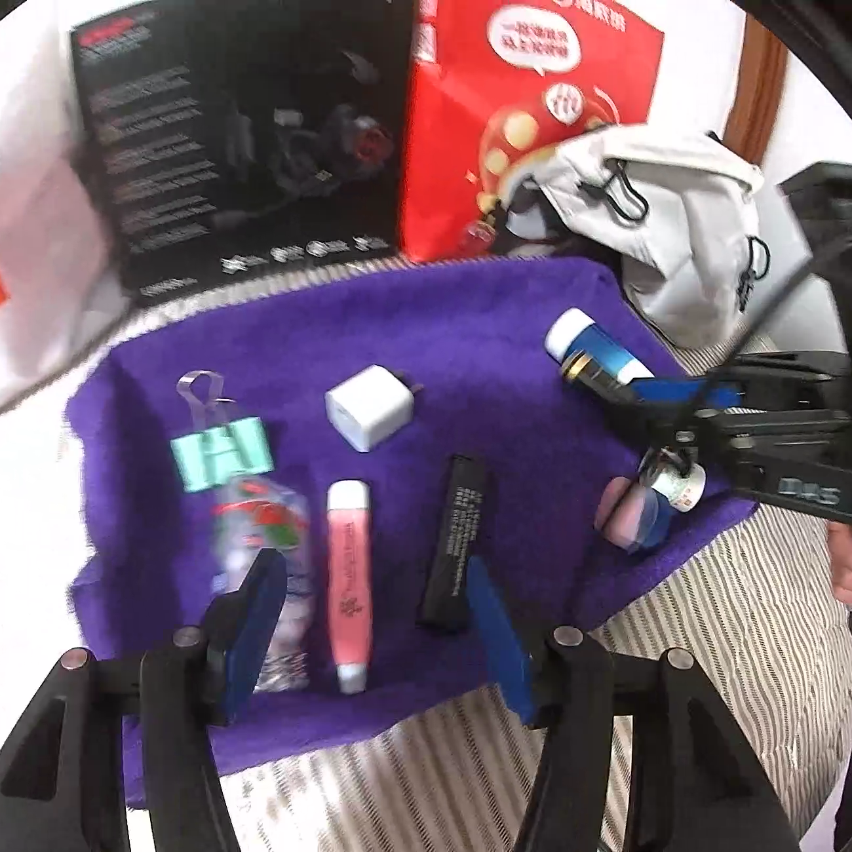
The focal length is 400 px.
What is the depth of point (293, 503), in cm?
15.8
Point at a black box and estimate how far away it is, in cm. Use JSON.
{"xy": [246, 128], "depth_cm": 17.6}
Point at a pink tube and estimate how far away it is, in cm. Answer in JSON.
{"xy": [348, 498], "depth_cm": 17.0}
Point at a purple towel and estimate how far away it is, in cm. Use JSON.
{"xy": [465, 329], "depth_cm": 24.4}
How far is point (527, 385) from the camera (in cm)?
22.4
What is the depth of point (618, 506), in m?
0.17
